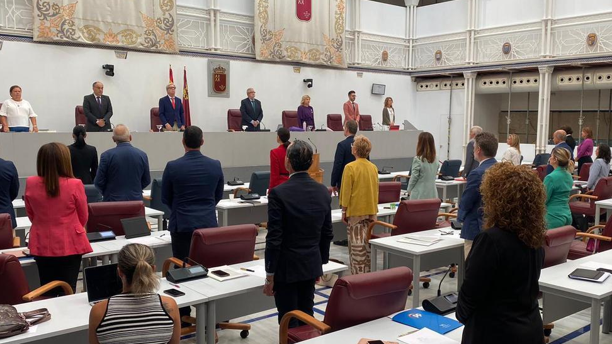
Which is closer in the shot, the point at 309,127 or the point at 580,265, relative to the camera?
the point at 580,265

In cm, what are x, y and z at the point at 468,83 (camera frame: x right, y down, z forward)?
(493, -269, 1689)

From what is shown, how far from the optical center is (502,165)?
2.36m

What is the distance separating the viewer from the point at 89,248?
4.12m

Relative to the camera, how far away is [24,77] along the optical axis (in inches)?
450

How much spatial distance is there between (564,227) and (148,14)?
35.4 feet

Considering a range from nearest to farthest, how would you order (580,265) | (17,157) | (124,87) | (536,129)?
(580,265) < (17,157) < (124,87) < (536,129)

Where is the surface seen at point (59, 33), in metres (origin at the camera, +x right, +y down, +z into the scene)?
(-5.00, -2.81, 11.61)

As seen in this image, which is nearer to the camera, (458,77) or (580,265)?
(580,265)

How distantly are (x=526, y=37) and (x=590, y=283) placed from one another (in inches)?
512

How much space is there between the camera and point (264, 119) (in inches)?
587

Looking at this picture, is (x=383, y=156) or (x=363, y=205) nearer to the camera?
(x=363, y=205)

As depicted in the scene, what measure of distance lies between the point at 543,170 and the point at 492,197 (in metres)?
9.00

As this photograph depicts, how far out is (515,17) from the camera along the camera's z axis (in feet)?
50.6

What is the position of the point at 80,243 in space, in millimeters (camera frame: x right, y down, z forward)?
(-1608, 509, 4038)

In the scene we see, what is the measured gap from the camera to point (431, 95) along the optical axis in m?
18.3

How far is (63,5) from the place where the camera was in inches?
456

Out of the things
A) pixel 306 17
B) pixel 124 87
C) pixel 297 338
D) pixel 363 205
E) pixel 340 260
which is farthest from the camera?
pixel 306 17

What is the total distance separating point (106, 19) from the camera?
12156 millimetres

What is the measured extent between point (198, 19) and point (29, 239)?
1061 cm

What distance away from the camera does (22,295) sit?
345cm

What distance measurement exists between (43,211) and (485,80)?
49.6 feet

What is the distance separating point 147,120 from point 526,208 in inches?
463
